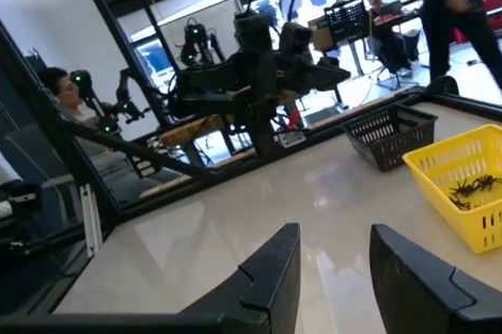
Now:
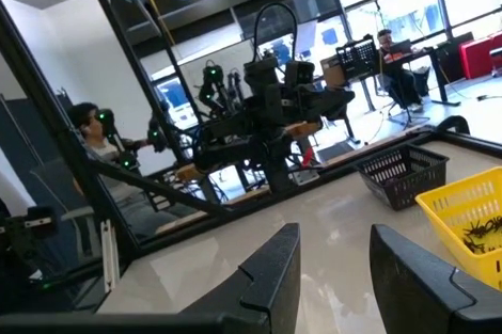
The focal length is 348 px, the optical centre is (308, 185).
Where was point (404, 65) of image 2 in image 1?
[394, 28]
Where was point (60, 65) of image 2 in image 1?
[30, 24]
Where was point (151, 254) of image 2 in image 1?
[134, 218]
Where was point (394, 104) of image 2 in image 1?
[383, 68]
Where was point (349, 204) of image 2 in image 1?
[336, 166]
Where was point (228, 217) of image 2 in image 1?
[213, 180]
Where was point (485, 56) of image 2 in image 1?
[477, 18]
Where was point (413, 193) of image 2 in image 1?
[401, 153]
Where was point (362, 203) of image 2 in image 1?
[349, 165]
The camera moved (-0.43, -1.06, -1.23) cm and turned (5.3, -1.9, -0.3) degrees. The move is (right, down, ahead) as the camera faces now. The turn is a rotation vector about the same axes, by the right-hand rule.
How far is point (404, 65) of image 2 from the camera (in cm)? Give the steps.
Same point in image 1: (394, 28)
Lens distortion: small
Without the rotation = (394, 28) rotated by (-5.3, 1.9, 0.3) degrees = (404, 65)
Parallax in x = 404 - 404 = 0 px, too small to triangulate
Depth by eye ~ 395.2 cm
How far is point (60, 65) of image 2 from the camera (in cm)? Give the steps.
Same point in image 1: (30, 24)
Lens distortion: small
Without the rotation = (30, 24) rotated by (-5.3, 1.9, 0.3) degrees = (59, 64)
Parallax in x = 59 - 60 = -1 px, too small to triangulate
Depth by eye ~ 353.9 cm
